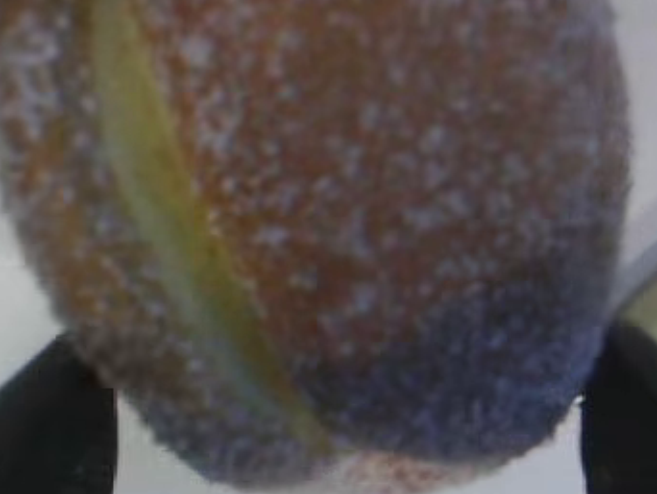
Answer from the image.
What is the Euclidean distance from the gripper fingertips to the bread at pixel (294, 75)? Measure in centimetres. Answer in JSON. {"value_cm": 5.5}
